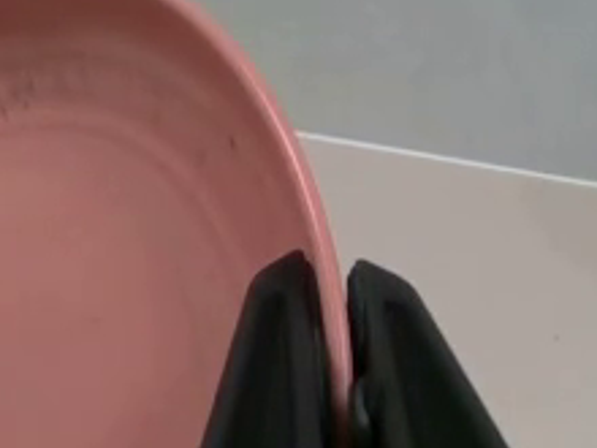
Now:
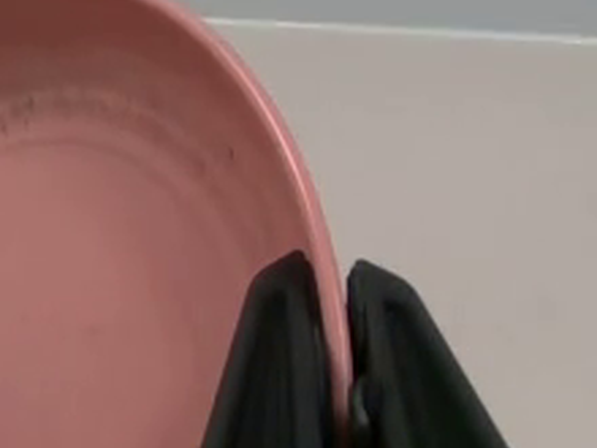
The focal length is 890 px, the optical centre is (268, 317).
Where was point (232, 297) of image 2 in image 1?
moved
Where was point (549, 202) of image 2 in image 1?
hidden
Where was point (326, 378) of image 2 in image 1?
on the gripper
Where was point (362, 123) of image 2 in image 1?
hidden
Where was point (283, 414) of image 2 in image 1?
on the gripper
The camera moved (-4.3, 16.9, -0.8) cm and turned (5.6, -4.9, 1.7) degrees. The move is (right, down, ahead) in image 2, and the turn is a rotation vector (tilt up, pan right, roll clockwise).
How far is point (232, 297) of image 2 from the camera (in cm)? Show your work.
Match in image 1: it moved, so can't triangulate
Estimated depth ~ 13.3 cm
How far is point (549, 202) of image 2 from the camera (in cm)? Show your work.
Match in image 1: hidden, so can't triangulate
Estimated depth ~ 47.8 cm
